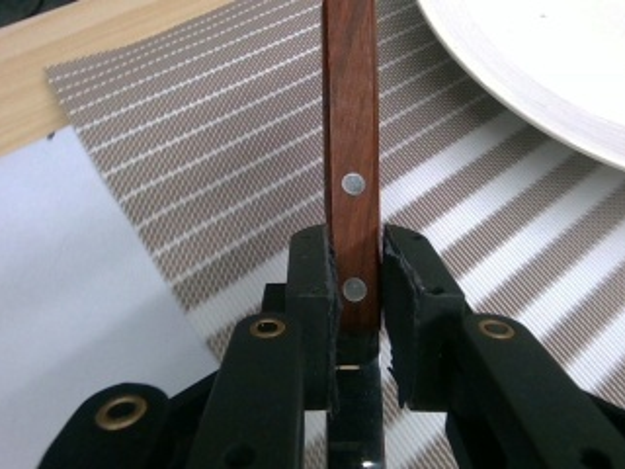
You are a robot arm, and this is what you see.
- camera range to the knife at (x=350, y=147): 3.7 inches
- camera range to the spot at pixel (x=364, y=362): 3.6 inches
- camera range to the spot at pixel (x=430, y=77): 7.7 inches
